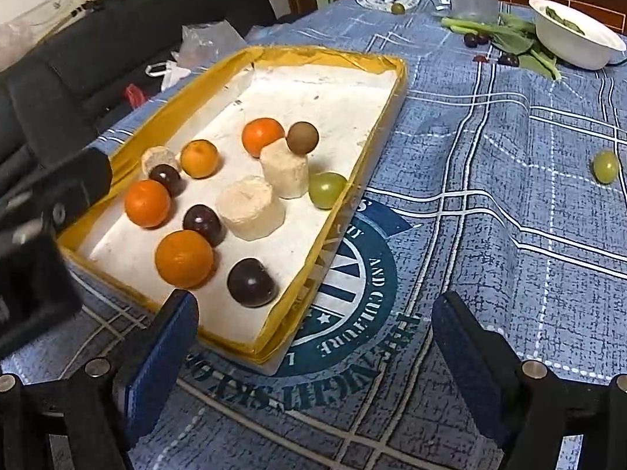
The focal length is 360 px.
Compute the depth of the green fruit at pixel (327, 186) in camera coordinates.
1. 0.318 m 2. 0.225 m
2
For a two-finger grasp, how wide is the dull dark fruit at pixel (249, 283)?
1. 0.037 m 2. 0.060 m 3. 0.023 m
3
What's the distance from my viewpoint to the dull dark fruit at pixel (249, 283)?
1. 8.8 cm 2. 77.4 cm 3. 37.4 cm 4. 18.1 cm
4
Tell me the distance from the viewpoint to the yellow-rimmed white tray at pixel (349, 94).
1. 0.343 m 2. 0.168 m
1
